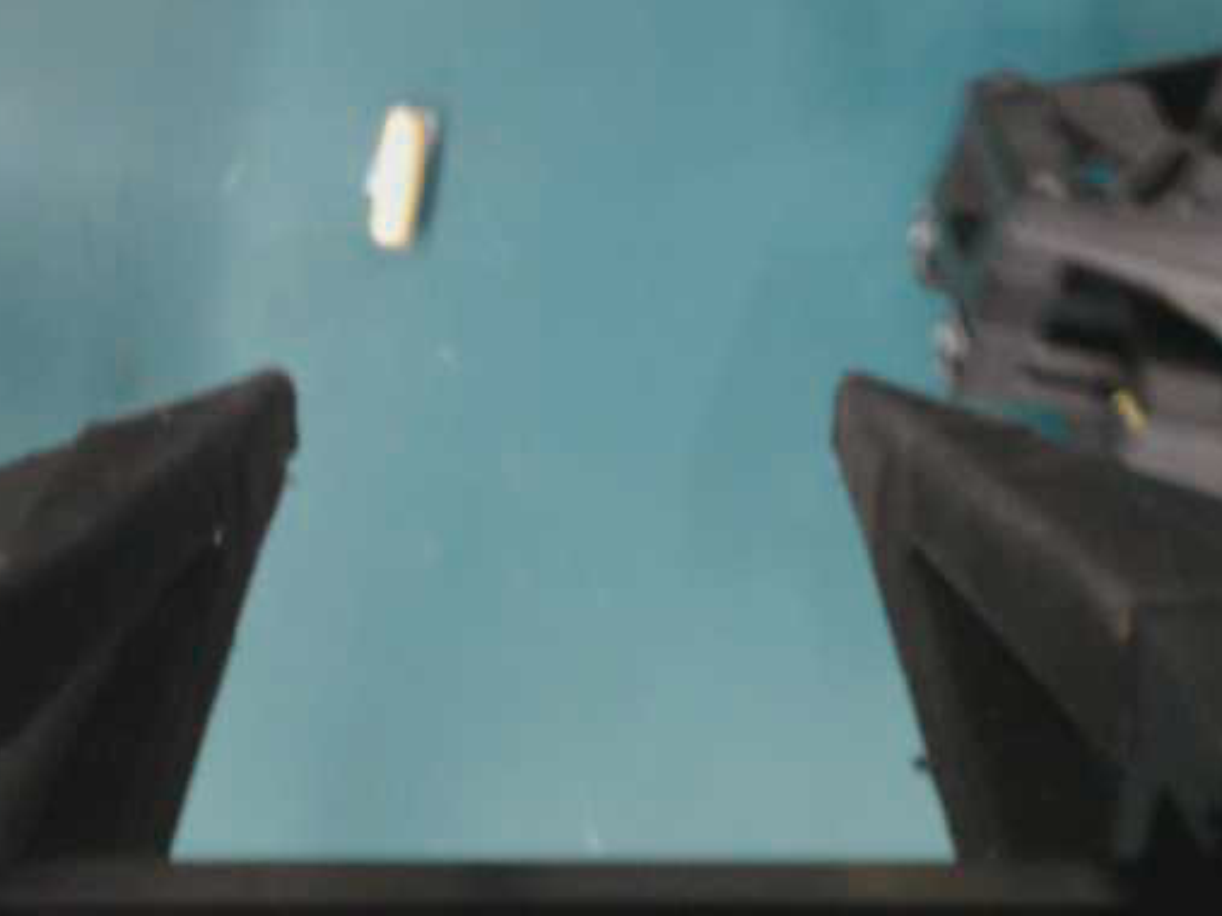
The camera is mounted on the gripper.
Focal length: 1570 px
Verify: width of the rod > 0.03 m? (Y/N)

N

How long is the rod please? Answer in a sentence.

The actual length of the rod is close to 0.030 m.

